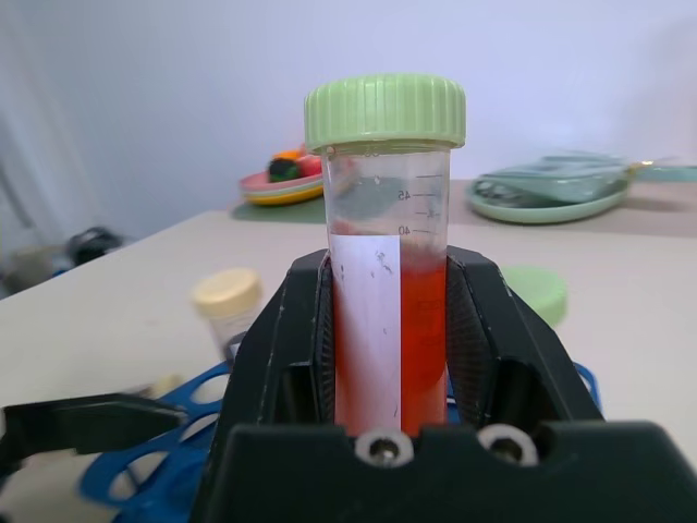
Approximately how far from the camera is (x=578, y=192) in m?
0.480

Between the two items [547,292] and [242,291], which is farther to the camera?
[242,291]

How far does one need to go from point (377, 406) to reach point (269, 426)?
3.0 centimetres

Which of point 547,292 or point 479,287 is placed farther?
point 547,292

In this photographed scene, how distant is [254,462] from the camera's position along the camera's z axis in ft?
0.180

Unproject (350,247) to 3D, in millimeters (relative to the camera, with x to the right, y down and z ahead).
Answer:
(1, -2, 82)

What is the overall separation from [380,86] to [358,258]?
0.030 meters

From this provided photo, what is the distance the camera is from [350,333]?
8.5cm

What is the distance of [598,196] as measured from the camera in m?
0.490

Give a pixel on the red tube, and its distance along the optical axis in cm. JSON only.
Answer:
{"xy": [386, 328], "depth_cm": 8.2}

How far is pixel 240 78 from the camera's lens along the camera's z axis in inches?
32.57

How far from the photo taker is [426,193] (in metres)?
0.081

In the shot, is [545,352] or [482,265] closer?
[545,352]

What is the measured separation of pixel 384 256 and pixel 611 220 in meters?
0.486

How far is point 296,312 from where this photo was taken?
2.89 inches

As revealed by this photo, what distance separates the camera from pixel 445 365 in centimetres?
9.2

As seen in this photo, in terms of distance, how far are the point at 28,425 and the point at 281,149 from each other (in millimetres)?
727

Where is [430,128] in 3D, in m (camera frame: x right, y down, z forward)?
(0.015, -0.023, 0.075)
